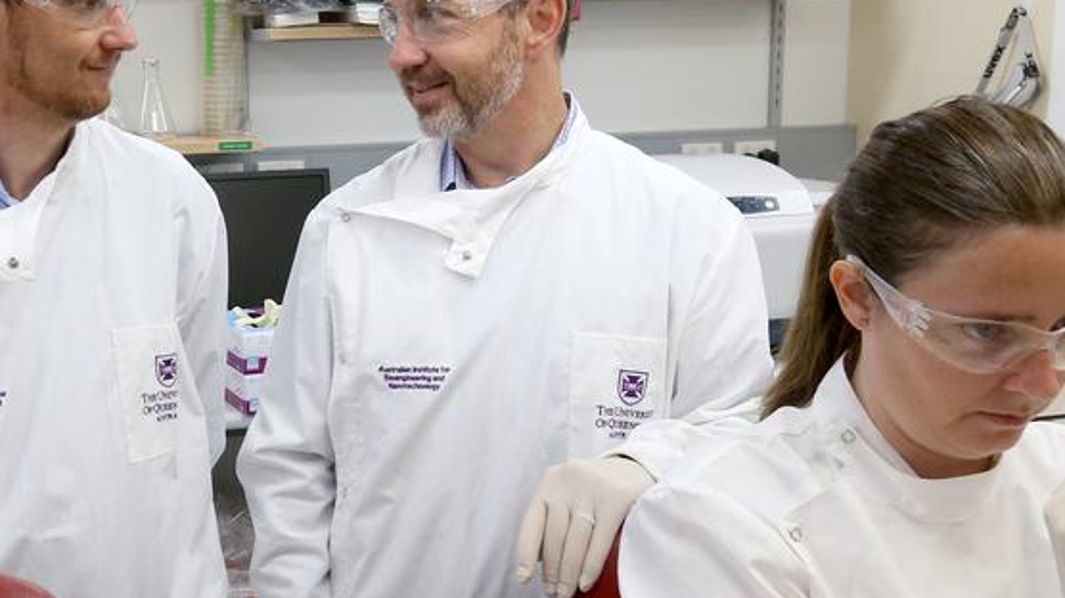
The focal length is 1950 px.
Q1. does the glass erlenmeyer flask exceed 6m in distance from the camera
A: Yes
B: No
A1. B

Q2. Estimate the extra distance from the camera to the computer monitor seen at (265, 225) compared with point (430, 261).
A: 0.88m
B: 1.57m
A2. A

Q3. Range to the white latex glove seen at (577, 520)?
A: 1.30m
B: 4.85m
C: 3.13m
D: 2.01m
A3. D

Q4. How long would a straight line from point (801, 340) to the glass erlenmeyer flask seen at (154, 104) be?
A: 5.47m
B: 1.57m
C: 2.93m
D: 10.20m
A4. B

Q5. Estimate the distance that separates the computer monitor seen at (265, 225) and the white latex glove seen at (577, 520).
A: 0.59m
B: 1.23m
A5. B

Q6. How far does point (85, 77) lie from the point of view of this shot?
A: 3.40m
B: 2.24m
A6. B

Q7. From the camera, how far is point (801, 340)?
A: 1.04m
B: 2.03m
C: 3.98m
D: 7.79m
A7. B

